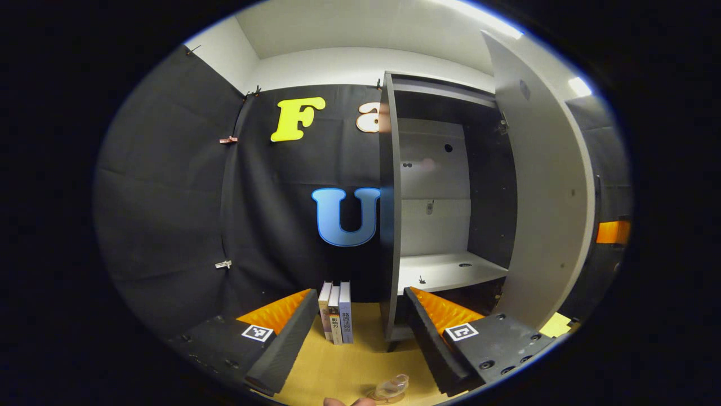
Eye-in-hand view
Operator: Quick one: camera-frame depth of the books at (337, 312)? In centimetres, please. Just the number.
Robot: 43.3
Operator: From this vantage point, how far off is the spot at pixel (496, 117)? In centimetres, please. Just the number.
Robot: 39.7
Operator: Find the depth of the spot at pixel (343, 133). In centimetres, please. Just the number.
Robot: 82.6
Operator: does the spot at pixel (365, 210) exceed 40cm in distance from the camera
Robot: Yes
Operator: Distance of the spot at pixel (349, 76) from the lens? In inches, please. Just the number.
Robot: 34.6
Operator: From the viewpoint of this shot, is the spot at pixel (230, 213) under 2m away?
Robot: Yes
